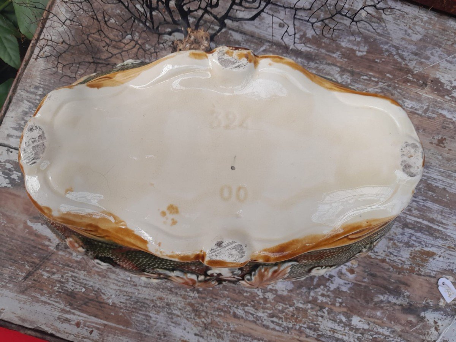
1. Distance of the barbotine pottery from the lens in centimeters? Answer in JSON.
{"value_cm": 39.3}
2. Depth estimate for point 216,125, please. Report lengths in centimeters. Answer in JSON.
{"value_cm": 39.6}
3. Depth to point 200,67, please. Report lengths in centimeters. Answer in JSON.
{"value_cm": 40.4}
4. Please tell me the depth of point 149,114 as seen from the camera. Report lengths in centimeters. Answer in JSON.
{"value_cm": 39.7}
